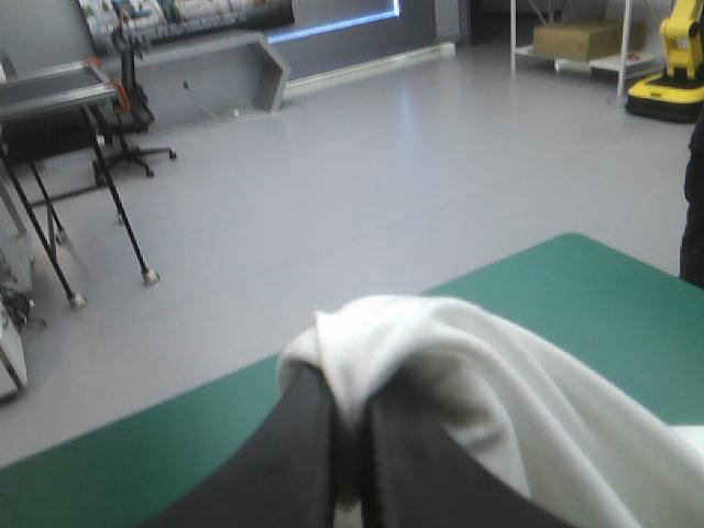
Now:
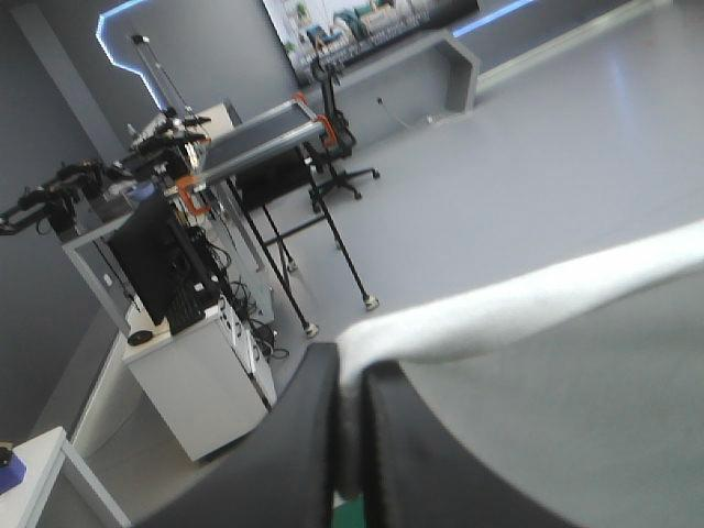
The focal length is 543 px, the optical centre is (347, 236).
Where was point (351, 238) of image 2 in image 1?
[136, 213]
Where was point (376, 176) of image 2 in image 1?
[172, 157]
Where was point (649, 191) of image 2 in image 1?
[413, 208]
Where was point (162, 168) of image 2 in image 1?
out of view
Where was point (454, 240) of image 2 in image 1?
[244, 230]
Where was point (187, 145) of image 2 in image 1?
out of view
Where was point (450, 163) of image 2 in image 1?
[250, 157]
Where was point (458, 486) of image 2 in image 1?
on the gripper
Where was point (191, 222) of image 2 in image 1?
out of view
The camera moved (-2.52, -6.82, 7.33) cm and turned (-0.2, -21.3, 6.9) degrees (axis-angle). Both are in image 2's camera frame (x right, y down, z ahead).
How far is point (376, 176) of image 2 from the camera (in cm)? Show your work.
Same point in image 1: (172, 157)
Lens distortion: small
With the camera's turn undone = (172, 157) rotated by (0.2, 21.3, -6.9) degrees = (371, 168)
Shift in y = 168 - 176 = -8 px, too small to triangulate
Depth by eye ≈ 474.4 cm
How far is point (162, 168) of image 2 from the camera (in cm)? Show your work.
Same point in image 1: out of view, so can't triangulate
Depth by eye ≈ 268.8 cm
